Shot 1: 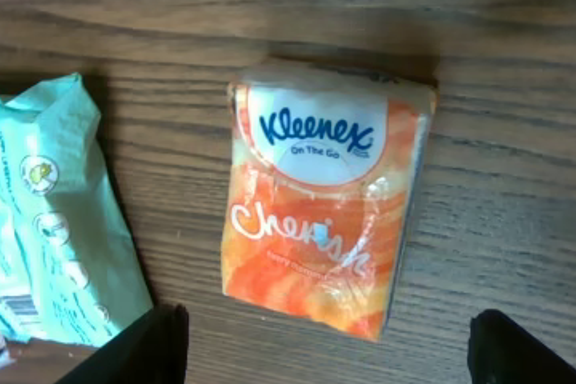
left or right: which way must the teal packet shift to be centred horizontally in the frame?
right
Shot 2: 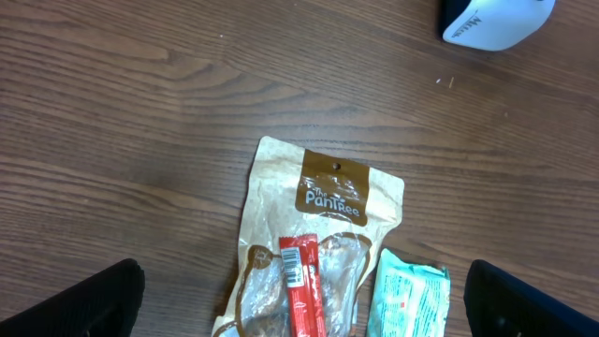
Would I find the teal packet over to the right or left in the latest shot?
right
